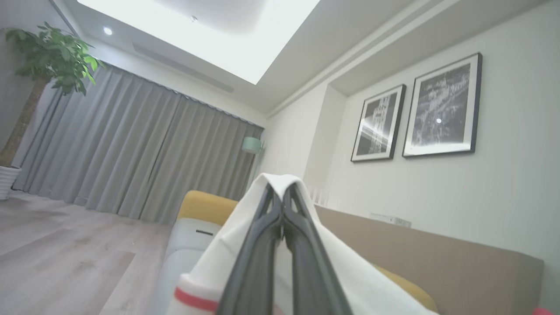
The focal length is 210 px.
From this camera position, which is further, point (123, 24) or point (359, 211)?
point (123, 24)

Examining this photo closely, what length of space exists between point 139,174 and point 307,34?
9.866 ft

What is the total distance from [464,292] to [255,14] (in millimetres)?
2520

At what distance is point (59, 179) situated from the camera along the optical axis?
2806mm

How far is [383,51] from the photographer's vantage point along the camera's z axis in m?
1.658

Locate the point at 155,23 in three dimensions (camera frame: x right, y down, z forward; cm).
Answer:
(-153.0, -177.3, 256.0)

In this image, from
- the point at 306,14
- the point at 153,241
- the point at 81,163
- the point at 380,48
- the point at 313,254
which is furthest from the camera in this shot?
the point at 81,163

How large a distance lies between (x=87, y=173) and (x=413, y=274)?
3.912 metres

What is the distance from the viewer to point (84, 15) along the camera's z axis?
2609 millimetres

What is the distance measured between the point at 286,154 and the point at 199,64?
74.92 inches

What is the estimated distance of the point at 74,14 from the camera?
262.9 cm

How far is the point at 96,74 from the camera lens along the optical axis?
3.040 meters

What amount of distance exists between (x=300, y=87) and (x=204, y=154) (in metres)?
1.922

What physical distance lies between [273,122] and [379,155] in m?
2.313

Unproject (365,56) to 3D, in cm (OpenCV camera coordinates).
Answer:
(73.4, -94.3, 180.4)

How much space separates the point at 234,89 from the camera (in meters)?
3.504

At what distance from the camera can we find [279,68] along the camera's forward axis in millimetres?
2648

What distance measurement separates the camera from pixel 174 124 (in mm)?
3441

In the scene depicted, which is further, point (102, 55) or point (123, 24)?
point (102, 55)

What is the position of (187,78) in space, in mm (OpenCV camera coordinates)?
(-1535, -1469, 3516)

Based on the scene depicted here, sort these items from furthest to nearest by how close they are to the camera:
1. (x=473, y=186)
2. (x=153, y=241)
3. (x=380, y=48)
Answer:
(x=153, y=241)
(x=380, y=48)
(x=473, y=186)

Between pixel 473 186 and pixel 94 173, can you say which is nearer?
pixel 473 186

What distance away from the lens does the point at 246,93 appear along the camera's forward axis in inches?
138.77
